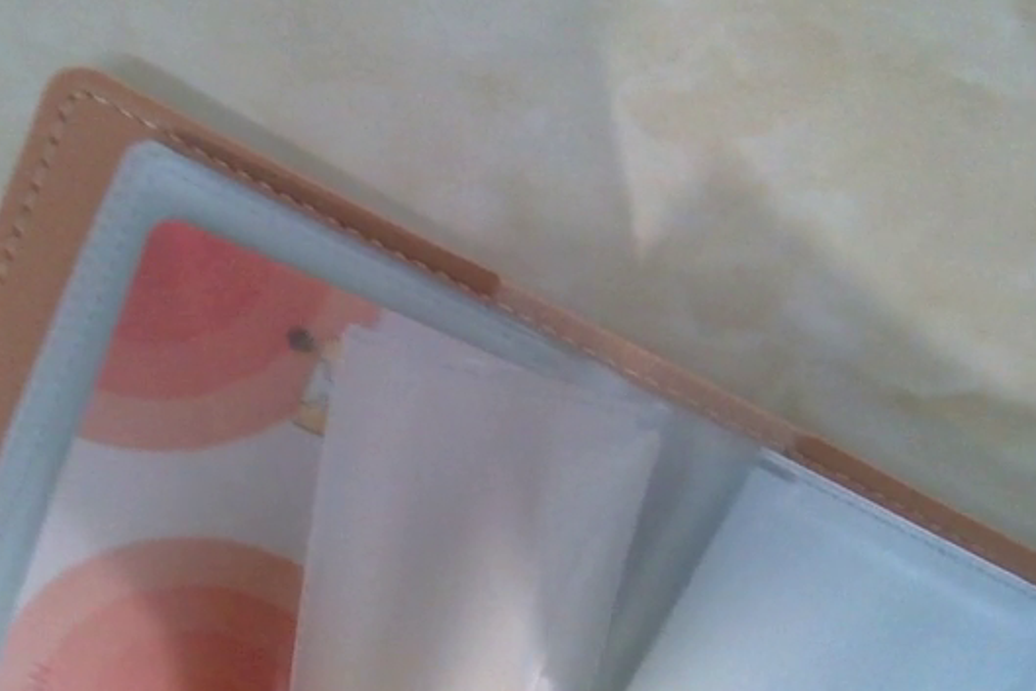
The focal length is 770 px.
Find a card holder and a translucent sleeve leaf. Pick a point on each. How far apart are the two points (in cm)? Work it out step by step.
Card holder: pixel (854, 627), depth: about 9.9 cm
Translucent sleeve leaf: pixel (463, 607), depth: about 9.0 cm
Difference in the image plane: about 5.2 cm
Depth difference = 9.9 - 9.0 = 0.9 cm
Distance = sqrt(difference in the image plane^2 + depth difference^2) = sqrt(5.2^2 + 0.9^2) = 5.3 cm
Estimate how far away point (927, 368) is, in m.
0.10
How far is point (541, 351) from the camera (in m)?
0.10
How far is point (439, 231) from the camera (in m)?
0.10
